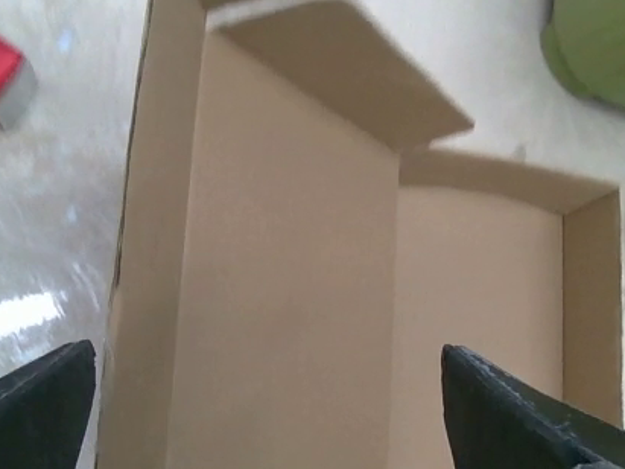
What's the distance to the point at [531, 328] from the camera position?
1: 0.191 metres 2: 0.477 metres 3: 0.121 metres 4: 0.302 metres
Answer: 2
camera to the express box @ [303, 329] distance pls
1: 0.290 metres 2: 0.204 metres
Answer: 1
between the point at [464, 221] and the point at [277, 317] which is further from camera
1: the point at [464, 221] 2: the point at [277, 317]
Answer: 1
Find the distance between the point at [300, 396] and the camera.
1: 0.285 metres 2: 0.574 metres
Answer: 1
